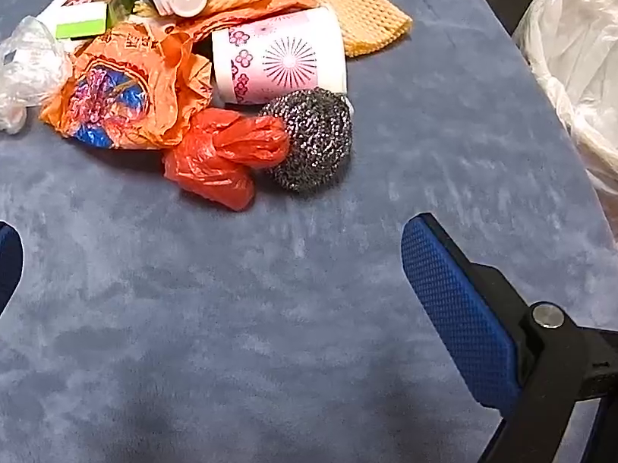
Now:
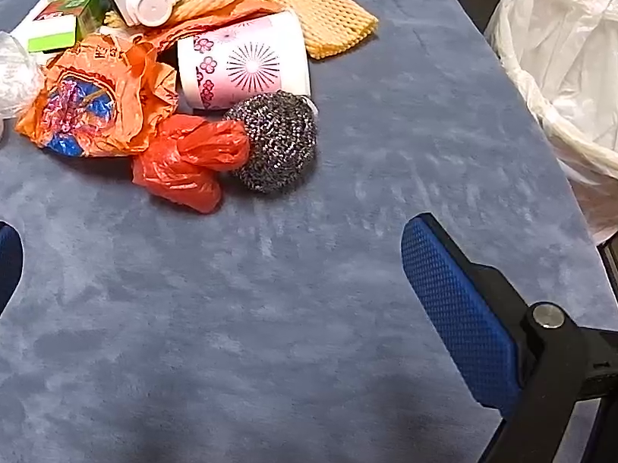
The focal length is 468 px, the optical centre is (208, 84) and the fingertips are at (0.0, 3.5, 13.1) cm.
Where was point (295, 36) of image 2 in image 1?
[333, 32]
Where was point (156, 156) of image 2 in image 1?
[190, 150]
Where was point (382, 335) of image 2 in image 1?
[413, 339]
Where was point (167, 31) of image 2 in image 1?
[201, 22]
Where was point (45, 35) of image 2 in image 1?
[74, 21]
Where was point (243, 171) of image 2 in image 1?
[279, 169]
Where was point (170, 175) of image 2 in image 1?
[204, 171]
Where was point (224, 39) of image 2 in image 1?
[260, 32]
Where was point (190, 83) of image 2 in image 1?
[225, 77]
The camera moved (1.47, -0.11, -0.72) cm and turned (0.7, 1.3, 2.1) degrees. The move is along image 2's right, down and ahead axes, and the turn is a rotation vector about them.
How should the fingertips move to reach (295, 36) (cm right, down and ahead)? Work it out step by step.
Match in image 1: (333, 32)
Lens distortion: small
Without the rotation = (333, 32) rotated by (-0.7, -1.3, -2.1) degrees = (320, 34)
Shift in x = 320 − 295 = 25 px
Pixels from centre = 320 − 208 = 112 px
Depth = (focal length × move right − pixels from centre × move ahead) ÷ shift = (468 × 1.47 − 112 × (-0.72)) ÷ 25 = (687.96 − (-80.64)) ÷ 25 = 768.6 ÷ 25 = 30.7 cm
Right of the camera ≈ 5.9 cm
Down from the camera ≈ -3.2 cm
Offset = (right, down, depth) − fingertips = (5.9, -3.2, 30.7) − (0.0, 3.5, 13.1) = (5.9, -6.7, 17.6) cm
Between the fingers? no
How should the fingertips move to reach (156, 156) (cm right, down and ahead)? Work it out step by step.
Match in image 1: (190, 150)
Lens distortion: small
Without the rotation = (190, 150) rotated by (-0.7, -1.3, -2.1) degrees = (182, 157)
Shift in x = 182 − 156 = 26 px
Pixels from centre = 182 − 208 = -26 px
Depth = (focal length × move right − pixels from centre × move ahead) ÷ shift = (468 × 1.47 − (-26) × (-0.72)) ÷ 26 = (687.96 − 18.72) ÷ 26 = 669.24 ÷ 26 = 25.7 cm
Right of the camera = (x − centre x) × depth ÷ focal length = (156 − 208) × 25.7 ÷ 468 = -2.9 cm
Down from the camera = (y − centre y) × depth ÷ focal length = (156 − 84) × 25.7 ÷ 468 = 4.0 cm
Offset = (right, down, depth) − fingertips = (-2.9, 4.0, 25.7) − (0.0, 3.5, 13.1) = (-2.9, 0.5, 12.6) cm
Between the fingers? no
